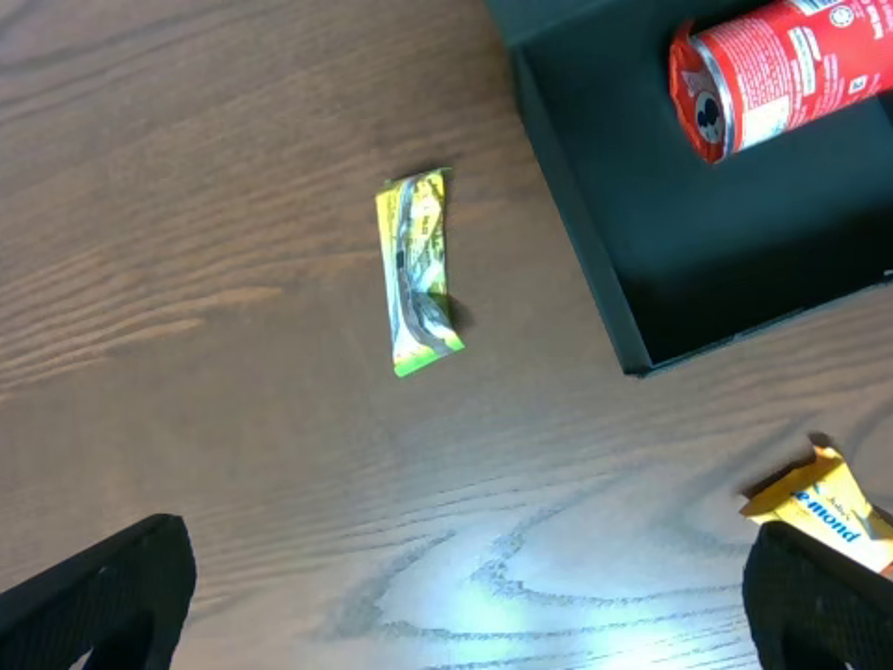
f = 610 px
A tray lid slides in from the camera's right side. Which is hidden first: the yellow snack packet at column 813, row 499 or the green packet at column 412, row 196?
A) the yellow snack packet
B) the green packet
A) the yellow snack packet
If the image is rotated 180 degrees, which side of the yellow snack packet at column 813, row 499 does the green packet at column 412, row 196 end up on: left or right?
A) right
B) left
A) right
